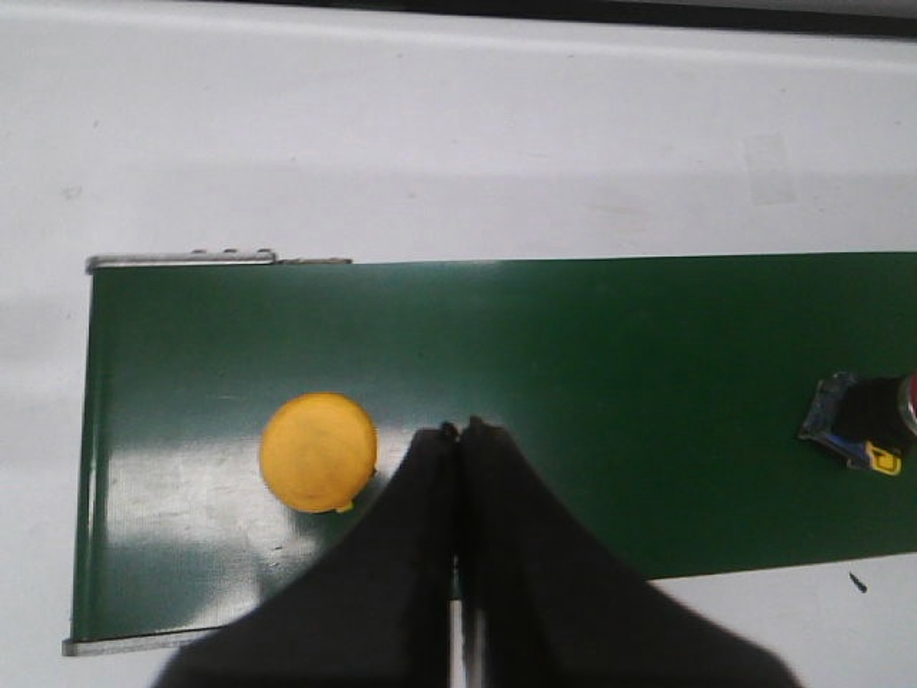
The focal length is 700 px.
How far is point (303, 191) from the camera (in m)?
0.40
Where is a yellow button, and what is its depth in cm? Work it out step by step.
Pixel: (320, 436)
Edges: (318, 393), (318, 512)
Size in the image = 512 - 393 = 119 px
Physical size ≈ 4.0 cm
Depth = focal length · physical size / size in the image = 700 · 4.0 / 119 = 23.5 cm
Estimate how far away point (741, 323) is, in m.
0.35
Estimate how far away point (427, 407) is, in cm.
31.4
